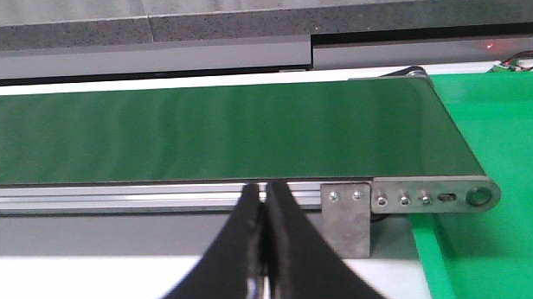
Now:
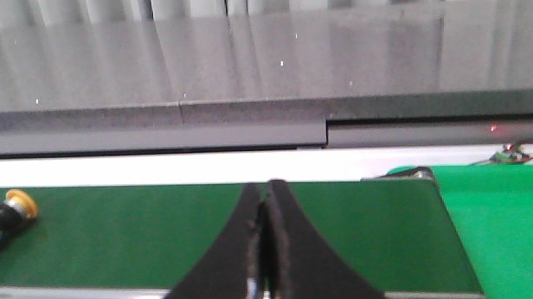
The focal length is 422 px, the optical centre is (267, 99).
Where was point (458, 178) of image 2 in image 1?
[452, 86]
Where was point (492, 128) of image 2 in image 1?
[488, 44]
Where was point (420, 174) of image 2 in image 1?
[412, 73]
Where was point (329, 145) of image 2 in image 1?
[314, 67]
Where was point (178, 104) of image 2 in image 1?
[148, 17]
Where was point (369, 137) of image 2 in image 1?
[358, 55]
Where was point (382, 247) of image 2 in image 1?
[371, 138]
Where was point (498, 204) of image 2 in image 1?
[496, 111]
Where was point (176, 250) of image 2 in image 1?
[139, 148]
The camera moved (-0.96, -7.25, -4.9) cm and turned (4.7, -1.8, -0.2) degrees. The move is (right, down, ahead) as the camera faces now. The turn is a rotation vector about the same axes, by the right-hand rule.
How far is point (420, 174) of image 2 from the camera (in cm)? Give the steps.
In image 1: (412, 73)
Lens distortion: small
With the camera's turn undone = (412, 73) rotated by (-4.7, 1.8, 0.2) degrees = (427, 108)
Parallax in y = 108 - 174 = -66 px
Pixels from centre = 108 - 99 = 9 px
Depth = (focal length · move down - pixels from centre · move ahead) / parallax = (422 · (-7.25) - 9 · (-4.9)) / (-66) = (-3059.5 - (-44.1)) / (-66) = -3015.4 / (-66) = 45.7 cm
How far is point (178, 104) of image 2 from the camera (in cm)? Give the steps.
In image 1: (148, 17)
Lens distortion: small
With the camera's turn undone = (148, 17) rotated by (-4.7, 1.8, 0.2) degrees = (164, 53)
Parallax in y = 53 - 104 = -51 px
Pixels from centre = 53 - 99 = -46 px
Depth = (focal length · move down - pixels from centre · move ahead) / parallax = (422 · (-7.25) - (-46) · (-4.9)) / (-51) = (-3059.5 - 225.4) / (-51) = -3284.9 / (-51) = 64.4 cm
